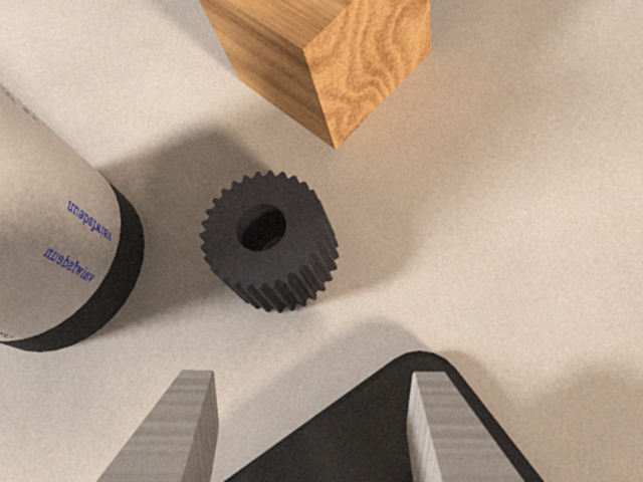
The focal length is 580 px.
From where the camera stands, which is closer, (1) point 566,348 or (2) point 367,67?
(1) point 566,348

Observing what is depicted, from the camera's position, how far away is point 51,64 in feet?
0.72

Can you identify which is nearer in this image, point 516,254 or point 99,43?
point 516,254

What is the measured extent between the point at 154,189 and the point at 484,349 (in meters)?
0.11

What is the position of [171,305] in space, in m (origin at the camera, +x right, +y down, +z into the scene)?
(-0.044, 0.019, 0.171)

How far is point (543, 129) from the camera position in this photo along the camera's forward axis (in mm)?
170

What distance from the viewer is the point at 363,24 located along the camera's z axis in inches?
5.96

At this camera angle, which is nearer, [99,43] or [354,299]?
[354,299]

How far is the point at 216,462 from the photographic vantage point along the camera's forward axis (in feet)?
0.49

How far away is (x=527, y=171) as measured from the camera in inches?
6.52

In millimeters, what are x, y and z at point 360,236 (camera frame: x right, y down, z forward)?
(11, -1, 168)

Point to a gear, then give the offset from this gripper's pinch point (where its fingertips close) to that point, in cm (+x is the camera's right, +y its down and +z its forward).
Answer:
(260, 224), offset (-1.5, -3.7, 4.1)

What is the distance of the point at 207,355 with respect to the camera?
16.3 cm

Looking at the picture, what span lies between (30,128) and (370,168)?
0.300 feet

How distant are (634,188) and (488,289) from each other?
4.9cm

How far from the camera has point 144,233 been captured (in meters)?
0.18

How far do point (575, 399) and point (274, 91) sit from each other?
0.12 meters

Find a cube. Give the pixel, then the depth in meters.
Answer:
[323, 54], 0.146 meters

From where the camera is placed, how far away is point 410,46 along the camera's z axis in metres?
0.18
